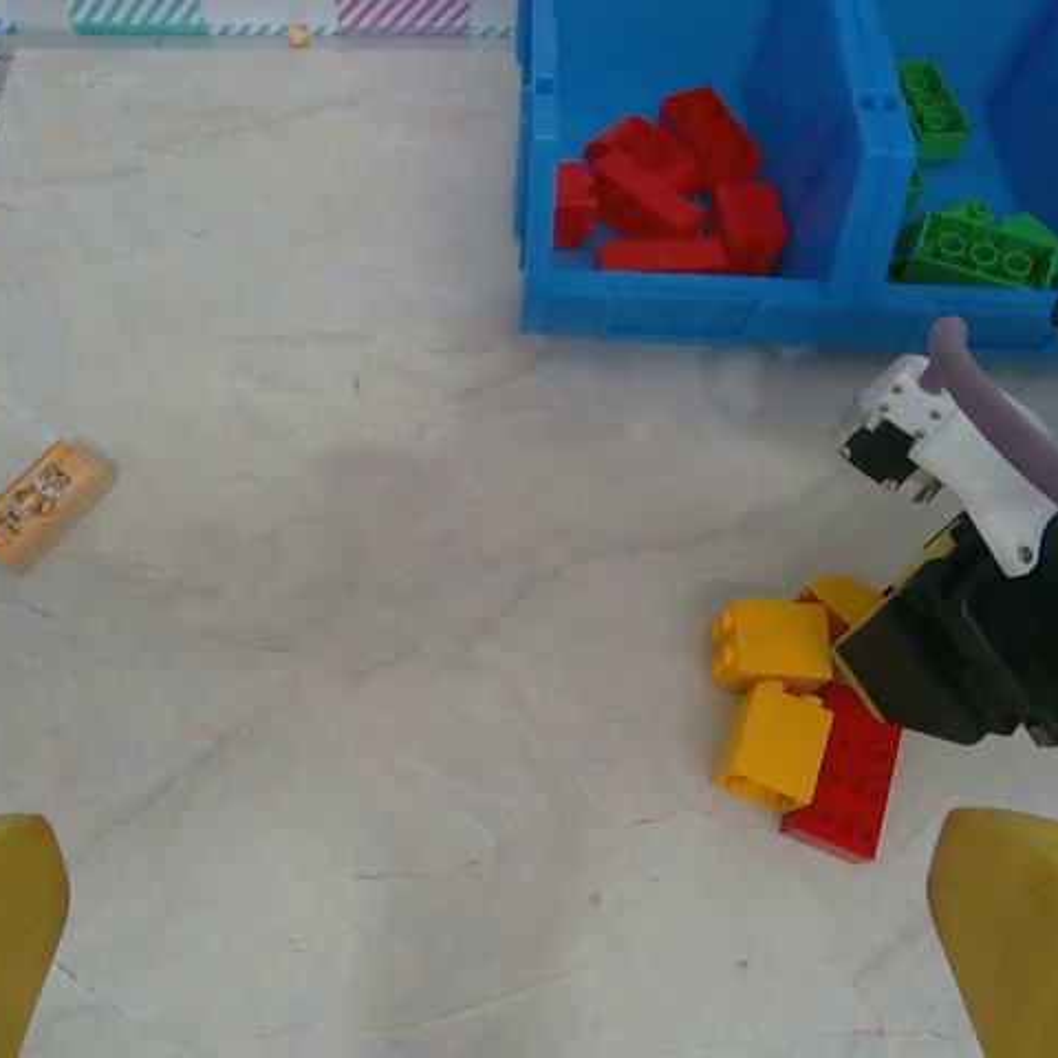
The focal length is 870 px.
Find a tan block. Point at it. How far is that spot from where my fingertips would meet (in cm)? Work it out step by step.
Where the fingertips would meet: pixel (495, 859), depth ≈ 9.3 cm
Tan block: pixel (40, 499), depth ≈ 38.8 cm
Forward = object depth − fingertip depth = 38.8 − 9.3 = 29.5 cm
Right of the fingertips ≈ -20.2 cm
Down from the fingertips ≈ -5.0 cm
Distance = √(forward² + right² + down²) = √(29.5² + (-20.2)² + (-5.0)²) = 36.1 cm
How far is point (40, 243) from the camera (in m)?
0.47
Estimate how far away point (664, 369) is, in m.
0.45
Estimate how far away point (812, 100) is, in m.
0.42
